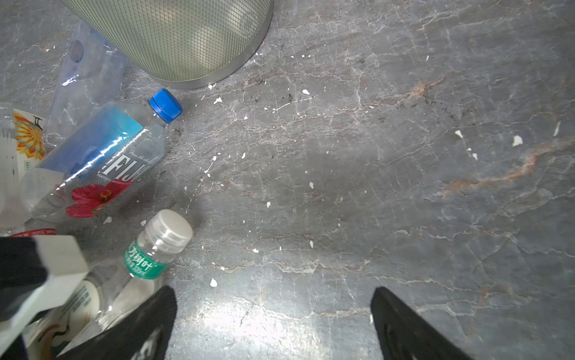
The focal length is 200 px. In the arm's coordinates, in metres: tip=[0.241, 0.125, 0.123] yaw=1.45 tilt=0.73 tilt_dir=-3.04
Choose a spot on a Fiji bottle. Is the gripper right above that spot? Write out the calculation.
Fiji bottle: at (103, 162)
Going straight down, the gripper lands at: (294, 261)
Error right in the image: about -0.184 m
Error up in the image: about 0.091 m
Image right, in the arm's axes = (cos(yaw), sin(yaw)) = (cos(1.45), sin(1.45)) = (0.121, 0.993)
Image up, in the arm's axes = (-sin(yaw), cos(yaw)) = (-0.993, 0.121)
Move = error right * image right + error up * image up = -0.184 * (0.121, 0.993) + 0.091 * (-0.993, 0.121) = (-0.113, -0.172) m
New position = tip + move = (0.241, 0.125) + (-0.113, -0.172) = (0.128, -0.047) m
Distance to move = sqrt((-0.113)^2 + (-0.172)^2) = 0.206 m
Lined up (within 0.02 m)? 0.206 >= 0.02, so no
